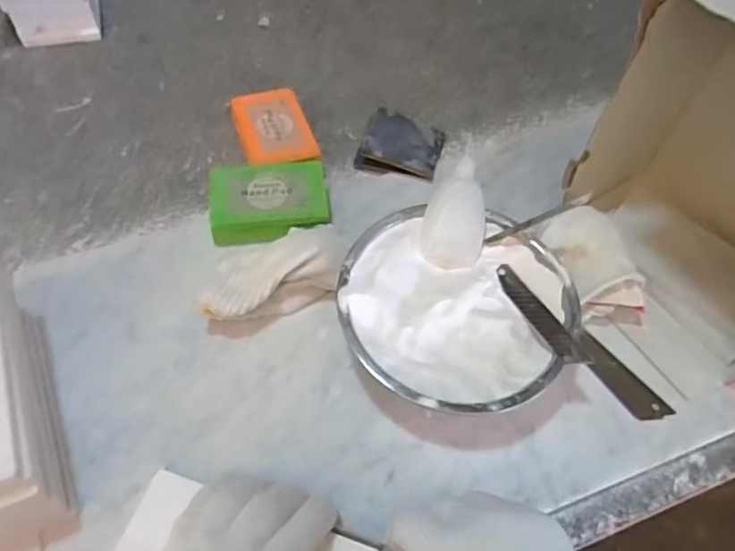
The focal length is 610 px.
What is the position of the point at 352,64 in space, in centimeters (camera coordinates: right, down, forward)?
(-1.6, -22.4, 65.1)

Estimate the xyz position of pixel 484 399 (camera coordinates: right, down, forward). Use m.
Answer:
(0.075, 0.080, 0.393)

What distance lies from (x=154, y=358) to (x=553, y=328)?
0.937 ft

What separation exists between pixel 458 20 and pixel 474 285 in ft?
1.32

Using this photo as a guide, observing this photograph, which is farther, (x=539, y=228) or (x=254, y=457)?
(x=539, y=228)

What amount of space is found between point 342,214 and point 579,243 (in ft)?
0.64

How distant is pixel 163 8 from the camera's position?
686mm

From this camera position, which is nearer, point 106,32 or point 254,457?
point 254,457

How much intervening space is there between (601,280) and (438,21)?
15.26 inches

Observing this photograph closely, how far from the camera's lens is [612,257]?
0.47m

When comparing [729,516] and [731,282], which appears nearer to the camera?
[731,282]

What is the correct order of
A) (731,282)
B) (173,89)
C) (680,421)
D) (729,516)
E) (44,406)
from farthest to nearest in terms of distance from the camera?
(729,516) > (173,89) > (731,282) > (680,421) > (44,406)

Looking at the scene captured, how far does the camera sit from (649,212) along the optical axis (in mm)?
525

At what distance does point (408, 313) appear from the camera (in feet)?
1.40

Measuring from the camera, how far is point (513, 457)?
16.80 inches

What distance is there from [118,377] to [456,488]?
0.810ft

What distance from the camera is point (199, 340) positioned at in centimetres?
45.2

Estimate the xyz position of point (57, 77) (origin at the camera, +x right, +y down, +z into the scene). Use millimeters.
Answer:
(-312, -199, 615)

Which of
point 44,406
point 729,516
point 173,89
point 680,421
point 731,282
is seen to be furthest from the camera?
point 729,516

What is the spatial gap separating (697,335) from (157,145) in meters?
0.49

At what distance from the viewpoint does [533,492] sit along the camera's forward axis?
412 mm

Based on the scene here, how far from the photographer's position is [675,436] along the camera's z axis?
1.445 ft

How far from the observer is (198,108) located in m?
0.60
